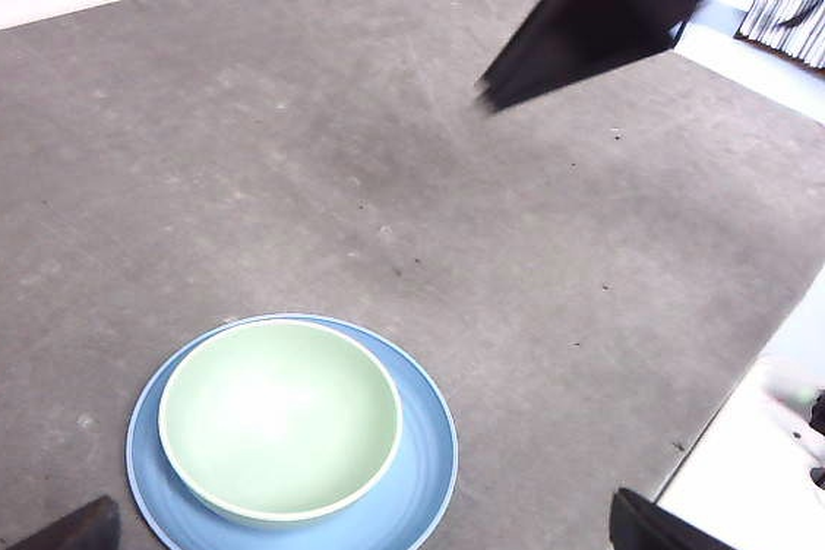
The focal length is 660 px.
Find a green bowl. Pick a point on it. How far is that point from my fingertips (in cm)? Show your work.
Where the fingertips would meet: pixel (373, 511), depth ~ 12.3 cm
Green bowl: pixel (280, 413), depth ~ 43.9 cm
Forward = object depth - fingertip depth = 43.9 - 12.3 = 31.6 cm
Right of the fingertips ~ -5.9 cm
Down from the fingertips ~ 1.1 cm
Straight-line distance = sqrt(forward**2 + right**2 + down**2) = sqrt(31.6**2 + (-5.9)**2 + 1.1**2) = 32.2 cm
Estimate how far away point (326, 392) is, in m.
0.446
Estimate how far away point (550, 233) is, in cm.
61.1
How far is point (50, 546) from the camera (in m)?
0.101
